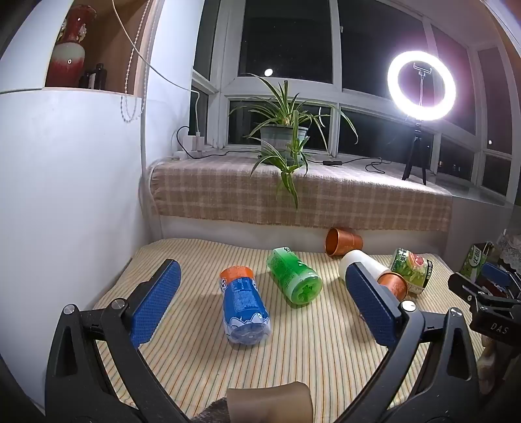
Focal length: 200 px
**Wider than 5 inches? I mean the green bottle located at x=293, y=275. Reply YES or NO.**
NO

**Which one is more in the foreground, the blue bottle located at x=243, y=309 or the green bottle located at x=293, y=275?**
the blue bottle

